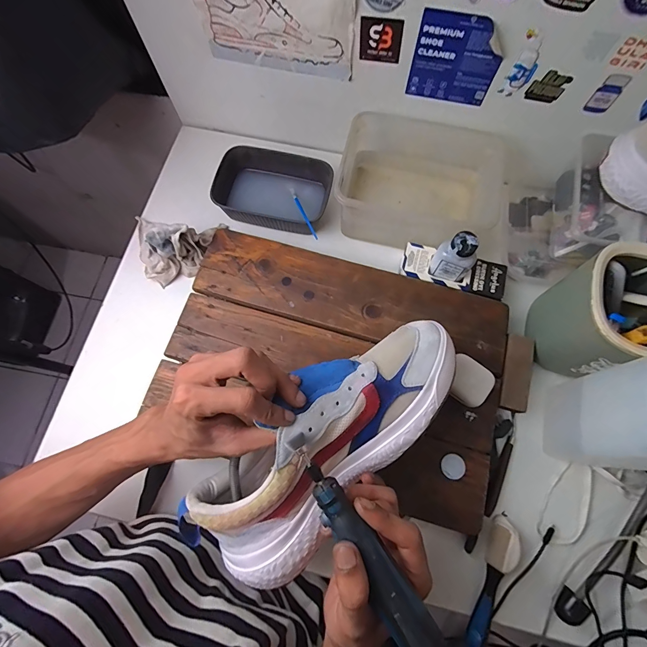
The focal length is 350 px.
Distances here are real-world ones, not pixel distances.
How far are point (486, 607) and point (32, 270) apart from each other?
70.41 inches

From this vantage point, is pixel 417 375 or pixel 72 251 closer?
pixel 417 375

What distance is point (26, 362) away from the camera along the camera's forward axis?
1.375m

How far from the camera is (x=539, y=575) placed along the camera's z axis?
1.342 ft

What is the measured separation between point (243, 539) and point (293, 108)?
561mm

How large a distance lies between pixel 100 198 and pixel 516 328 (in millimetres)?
1161

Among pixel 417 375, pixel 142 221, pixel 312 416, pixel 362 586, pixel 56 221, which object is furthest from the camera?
pixel 56 221

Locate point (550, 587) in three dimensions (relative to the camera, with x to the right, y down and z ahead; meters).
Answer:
(0.257, 0.299, 0.397)

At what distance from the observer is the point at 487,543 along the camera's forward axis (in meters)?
0.410

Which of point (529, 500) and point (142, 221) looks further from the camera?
point (142, 221)

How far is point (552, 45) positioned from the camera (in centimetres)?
37.9

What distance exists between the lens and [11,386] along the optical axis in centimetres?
145.2

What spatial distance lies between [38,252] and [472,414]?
1650 millimetres

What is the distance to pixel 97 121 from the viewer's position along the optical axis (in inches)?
29.98

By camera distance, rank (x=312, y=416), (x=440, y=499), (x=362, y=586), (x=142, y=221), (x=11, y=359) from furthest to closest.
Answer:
(x=11, y=359)
(x=142, y=221)
(x=440, y=499)
(x=312, y=416)
(x=362, y=586)

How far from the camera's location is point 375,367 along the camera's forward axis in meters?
0.325

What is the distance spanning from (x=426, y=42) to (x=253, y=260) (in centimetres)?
32.9

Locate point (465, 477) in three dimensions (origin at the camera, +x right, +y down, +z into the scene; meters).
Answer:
(0.161, 0.174, 0.398)

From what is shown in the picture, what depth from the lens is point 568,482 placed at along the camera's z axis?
0.432 m

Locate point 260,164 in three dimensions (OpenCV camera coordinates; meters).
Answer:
(-0.097, -0.247, 0.543)

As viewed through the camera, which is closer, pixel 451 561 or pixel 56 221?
pixel 451 561

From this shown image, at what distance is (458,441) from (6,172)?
46.65 inches

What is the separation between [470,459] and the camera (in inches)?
15.91
